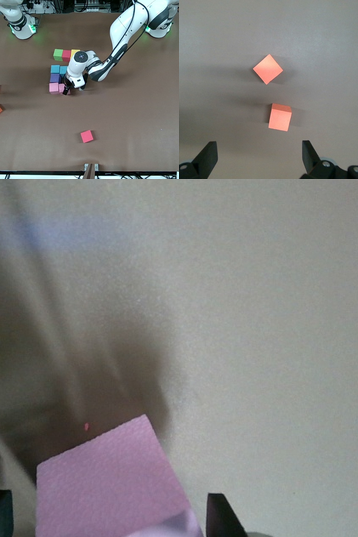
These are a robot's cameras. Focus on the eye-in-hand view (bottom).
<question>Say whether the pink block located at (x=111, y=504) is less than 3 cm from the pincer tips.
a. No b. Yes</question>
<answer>a</answer>
